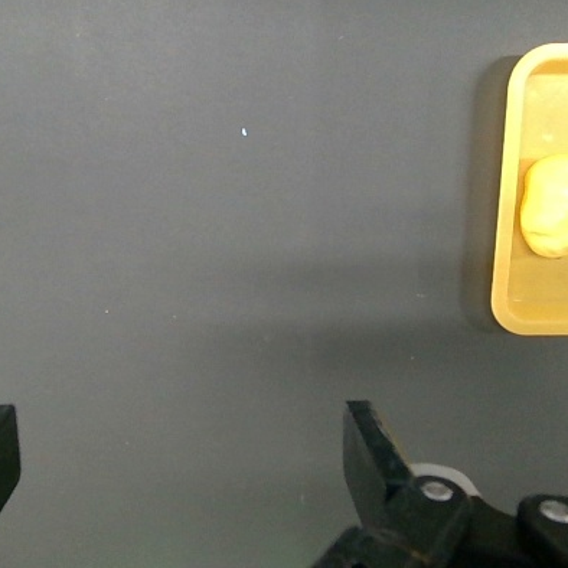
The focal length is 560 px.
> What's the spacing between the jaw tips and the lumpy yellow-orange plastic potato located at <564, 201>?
The gap is 44.3 centimetres.
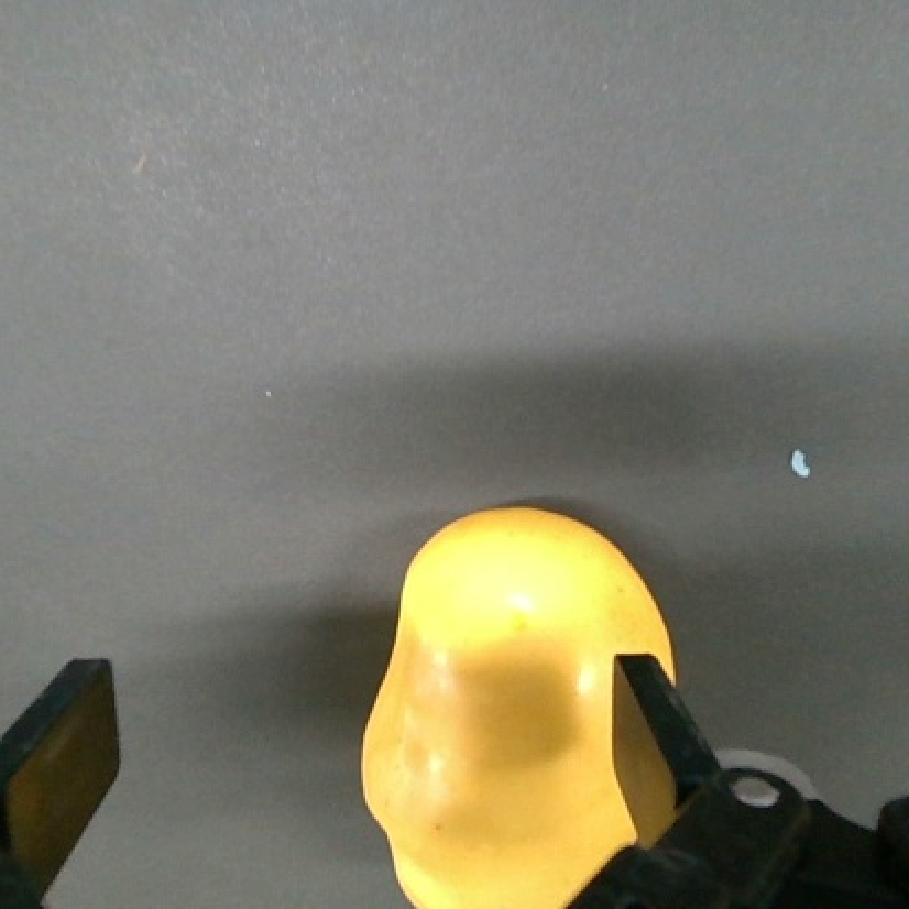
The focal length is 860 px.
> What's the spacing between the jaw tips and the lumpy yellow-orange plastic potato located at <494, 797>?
The gap is 3.3 centimetres.
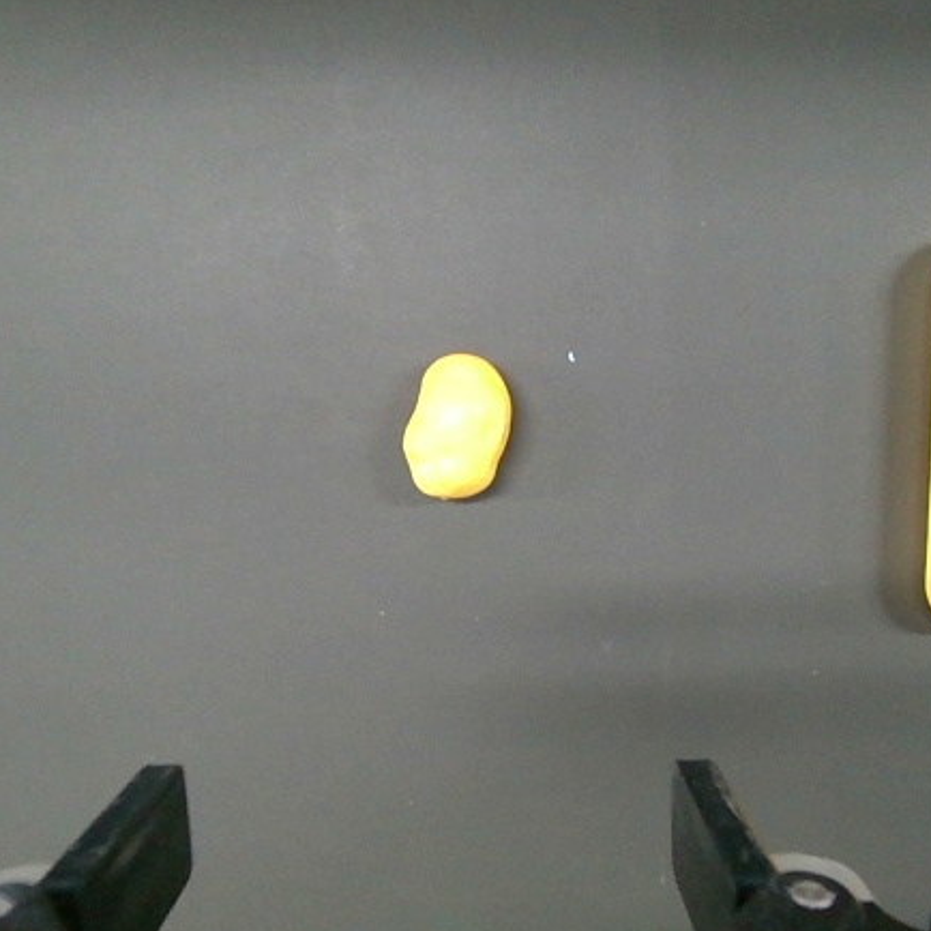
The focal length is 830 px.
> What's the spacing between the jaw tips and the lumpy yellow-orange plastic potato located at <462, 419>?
The gap is 37.5 centimetres.
